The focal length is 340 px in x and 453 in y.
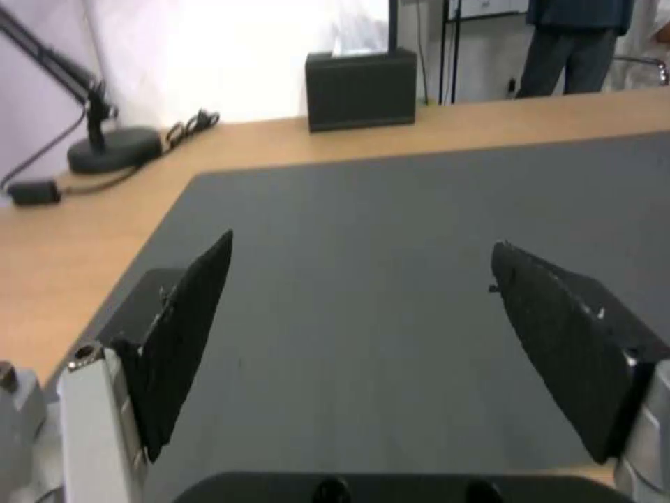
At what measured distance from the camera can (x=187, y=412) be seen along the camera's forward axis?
19.9 cm

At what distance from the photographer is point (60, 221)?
415 millimetres

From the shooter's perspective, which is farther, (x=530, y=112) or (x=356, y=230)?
(x=530, y=112)

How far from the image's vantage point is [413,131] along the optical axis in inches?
23.45

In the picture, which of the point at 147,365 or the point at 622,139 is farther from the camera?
the point at 622,139

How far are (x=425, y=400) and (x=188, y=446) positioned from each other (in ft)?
0.439

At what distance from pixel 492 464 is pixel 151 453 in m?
0.158

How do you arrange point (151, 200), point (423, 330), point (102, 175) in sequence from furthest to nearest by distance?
1. point (102, 175)
2. point (151, 200)
3. point (423, 330)

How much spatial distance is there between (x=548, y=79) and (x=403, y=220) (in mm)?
1900

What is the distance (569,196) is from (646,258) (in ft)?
0.342

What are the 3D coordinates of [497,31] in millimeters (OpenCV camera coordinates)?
(1343, -1373, 2783)

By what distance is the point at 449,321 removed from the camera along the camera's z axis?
243 mm

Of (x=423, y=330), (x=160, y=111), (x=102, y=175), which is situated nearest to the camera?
(x=423, y=330)

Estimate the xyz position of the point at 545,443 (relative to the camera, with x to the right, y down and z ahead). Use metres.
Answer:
(0.109, 0.074, 0.175)

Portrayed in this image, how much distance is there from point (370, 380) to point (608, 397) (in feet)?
0.477

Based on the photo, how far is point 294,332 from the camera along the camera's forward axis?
9.60 inches

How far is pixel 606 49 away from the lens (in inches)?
64.25

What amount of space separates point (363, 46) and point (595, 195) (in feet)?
1.391

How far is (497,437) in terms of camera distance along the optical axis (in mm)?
179

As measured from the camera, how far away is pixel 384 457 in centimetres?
17.5

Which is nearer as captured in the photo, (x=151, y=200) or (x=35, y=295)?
(x=35, y=295)

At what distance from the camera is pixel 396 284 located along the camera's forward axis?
27.6cm

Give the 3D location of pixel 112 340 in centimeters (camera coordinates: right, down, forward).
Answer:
(-5.2, 1.5, 7.9)
